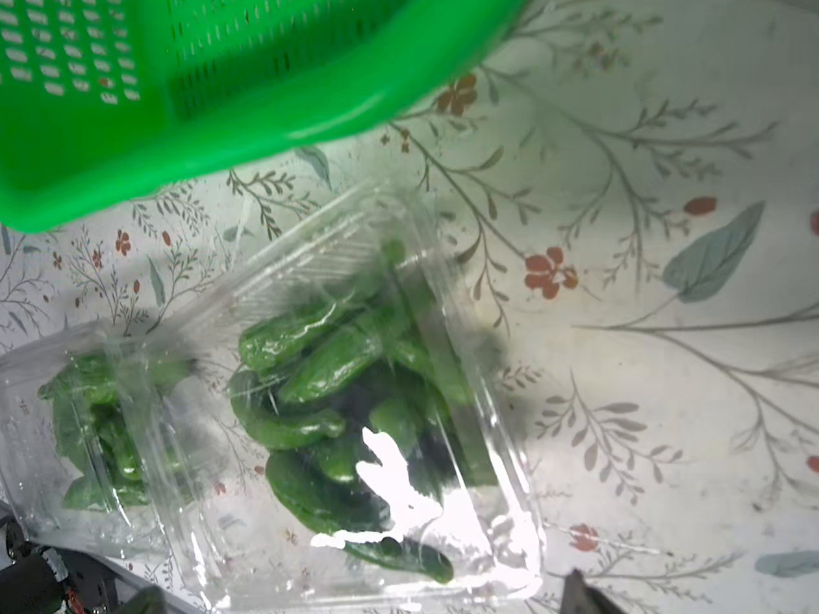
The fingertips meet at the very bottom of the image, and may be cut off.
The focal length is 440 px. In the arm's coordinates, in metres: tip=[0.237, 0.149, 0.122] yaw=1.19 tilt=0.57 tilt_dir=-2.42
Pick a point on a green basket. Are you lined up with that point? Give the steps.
Green basket: at (101, 91)
Going straight down, the gripper lands at: (508, 435)
Error right in the picture ≈ -0.212 m
Error up in the picture ≈ 0.150 m
Picture right, in the arm's axes = (cos(yaw), sin(yaw)) = (cos(1.19), sin(1.19)) = (0.372, 0.928)
Picture up, in the arm's axes = (-sin(yaw), cos(yaw)) = (-0.928, 0.372)
Move = error right × picture right + error up × picture up = -0.212 × (0.372, 0.928) + 0.150 × (-0.928, 0.372) = (-0.218, -0.141) m
Goal = tip + move = (0.237, 0.149) + (-0.218, -0.141) = (0.019, 0.008) m
Distance to move = √((-0.218)² + (-0.141)²) = 0.260 m
Lined up (within 0.02 m)? 0.260 ≥ 0.02, so no
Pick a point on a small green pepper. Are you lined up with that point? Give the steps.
Small green pepper: at (283, 431)
Going straight down, the gripper lands at: (508, 435)
Error right in the picture ≈ -0.100 m
Error up in the picture ≈ -0.007 m
Picture right, in the arm's axes = (cos(yaw), sin(yaw)) = (cos(1.19), sin(1.19)) = (0.372, 0.928)
Picture up, in the arm's axes = (-sin(yaw), cos(yaw)) = (-0.928, 0.372)
Move = error right × picture right + error up × picture up = -0.100 × (0.372, 0.928) + (-0.007) × (-0.928, 0.372) = (-0.031, -0.095) m
Goal = tip + move = (0.237, 0.149) + (-0.031, -0.095) = (0.206, 0.054) m
Distance to move = √((-0.031)² + (-0.095)²) = 0.100 m
Lined up (within 0.02 m)? 0.100 ≥ 0.02, so no
